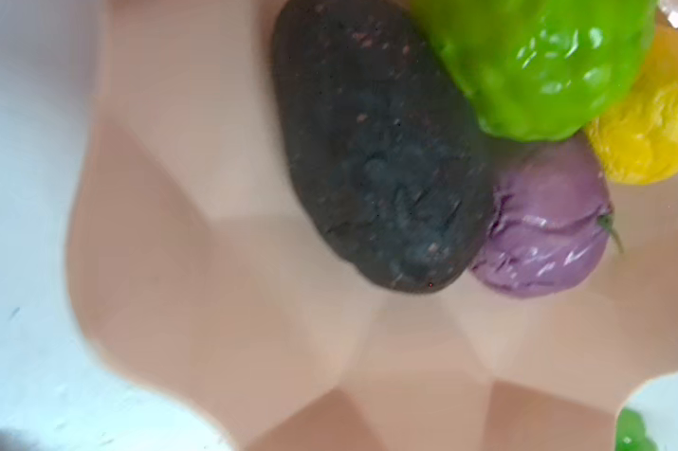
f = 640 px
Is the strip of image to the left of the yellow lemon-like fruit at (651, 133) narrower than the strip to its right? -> no
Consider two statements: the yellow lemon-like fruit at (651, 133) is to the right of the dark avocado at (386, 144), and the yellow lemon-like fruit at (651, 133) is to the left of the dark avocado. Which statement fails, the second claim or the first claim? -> the second claim
